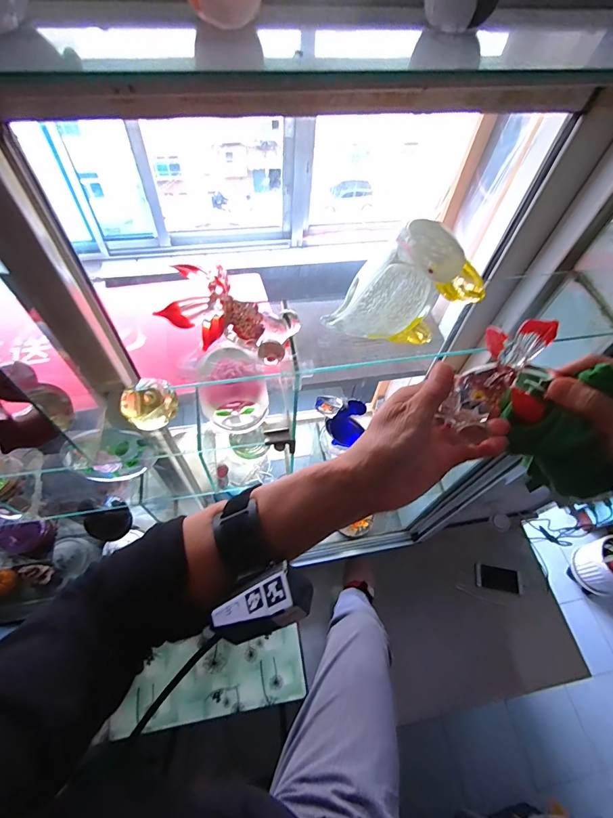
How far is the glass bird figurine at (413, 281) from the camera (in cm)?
32.2
